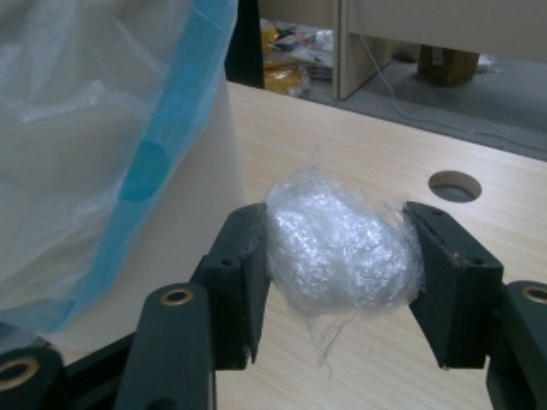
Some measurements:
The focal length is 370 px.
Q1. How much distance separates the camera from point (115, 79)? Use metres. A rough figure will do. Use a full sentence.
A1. The depth of point (115, 79) is 0.16 metres.

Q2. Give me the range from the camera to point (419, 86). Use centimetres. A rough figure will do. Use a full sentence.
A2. Point (419, 86) is at a depth of 179 centimetres.

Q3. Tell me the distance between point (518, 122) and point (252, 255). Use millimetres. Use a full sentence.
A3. A straight line from point (518, 122) to point (252, 255) would be 1793 millimetres long.

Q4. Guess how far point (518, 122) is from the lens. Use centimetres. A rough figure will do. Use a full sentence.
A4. From the viewpoint of this photo, point (518, 122) is 149 centimetres away.

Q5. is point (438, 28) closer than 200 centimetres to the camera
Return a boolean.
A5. true

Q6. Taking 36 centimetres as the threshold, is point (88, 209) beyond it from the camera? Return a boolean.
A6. false

